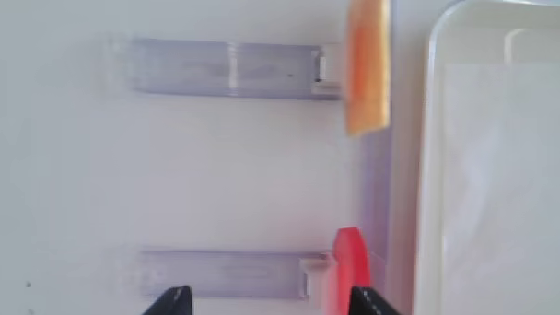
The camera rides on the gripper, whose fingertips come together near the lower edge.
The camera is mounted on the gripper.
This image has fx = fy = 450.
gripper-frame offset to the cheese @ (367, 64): right by 2 inches, then up by 2 inches, then forward by 5 inches
